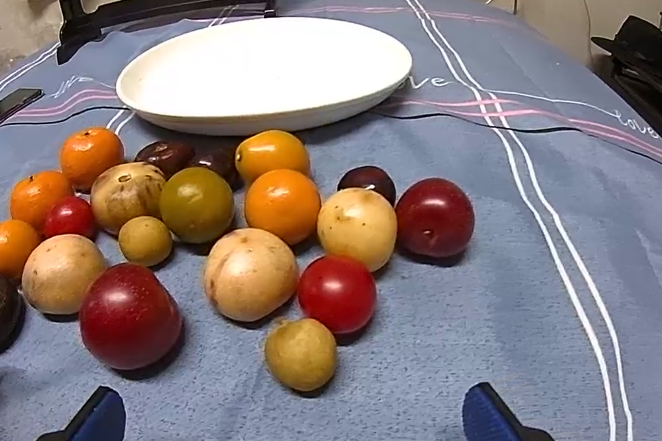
**Question:** In terms of real-world dimensions, which object is larger, the dark red round fruit at [129, 316] or the small yellowish fruit at [301, 355]?
**Answer:** the dark red round fruit

**Question:** Imagine someone sliding the dark red round fruit at [129, 316] over to the dark red plum at [435, 218]. Right or left, in the image?
**Answer:** right

**Question:** On screen, must the red tomato at [336, 294] move down or up to reach the white oval plate at [264, 72]?
**Answer:** up

**Question:** With the gripper camera view in mind, would the pale round fruit at [249, 274] be narrower than 2 centimeters? Reply YES or NO.
**Answer:** NO

**Question:** If someone slid the small yellowish fruit at [301, 355] over to the greenish fruit at [195, 205], would it travel up or down in the frame?
**Answer:** up

**Question:** If the pale round fruit at [249, 274] stays put, which way does the dark red plum at [435, 218] go to reach it, right or left?
**Answer:** left

**Question:** If the robot picked up the white oval plate at [264, 72] and carried it to the dark red round fruit at [129, 316], would that object end up farther from the camera or closer to it than where it started?
**Answer:** closer

